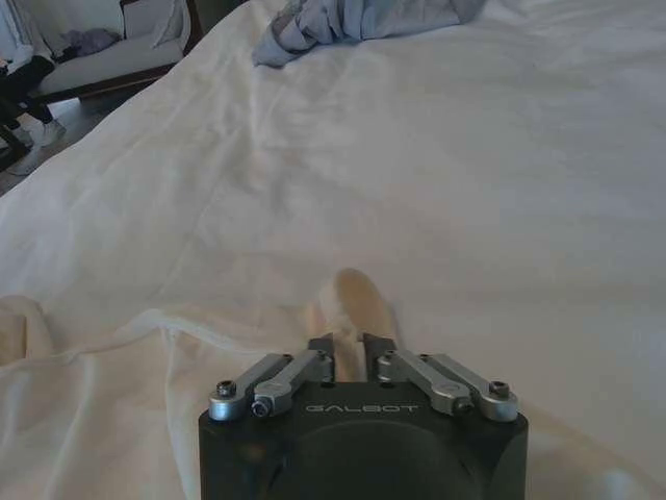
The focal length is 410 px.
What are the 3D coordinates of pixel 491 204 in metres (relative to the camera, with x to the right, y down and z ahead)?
(0.129, -0.038, 0.321)

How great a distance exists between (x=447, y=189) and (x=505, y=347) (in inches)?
6.33

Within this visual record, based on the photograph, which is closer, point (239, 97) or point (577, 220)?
point (577, 220)

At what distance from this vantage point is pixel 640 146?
31.7cm

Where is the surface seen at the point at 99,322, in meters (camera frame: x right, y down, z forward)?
(-0.192, 0.058, 0.338)

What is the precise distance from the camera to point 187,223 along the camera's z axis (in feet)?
1.346

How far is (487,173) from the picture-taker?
0.348m

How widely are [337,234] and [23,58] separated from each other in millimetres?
3674

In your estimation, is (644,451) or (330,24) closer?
(644,451)

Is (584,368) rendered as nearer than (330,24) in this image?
Yes

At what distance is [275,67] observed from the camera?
744mm

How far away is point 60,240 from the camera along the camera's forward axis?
0.456 m

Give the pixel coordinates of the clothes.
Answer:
(349, 297)

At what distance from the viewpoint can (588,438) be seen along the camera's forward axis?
0.187 meters

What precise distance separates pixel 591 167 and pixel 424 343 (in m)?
0.203

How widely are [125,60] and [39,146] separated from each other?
3.215 feet

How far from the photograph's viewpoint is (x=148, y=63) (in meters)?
2.747

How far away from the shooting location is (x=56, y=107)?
3.760 metres
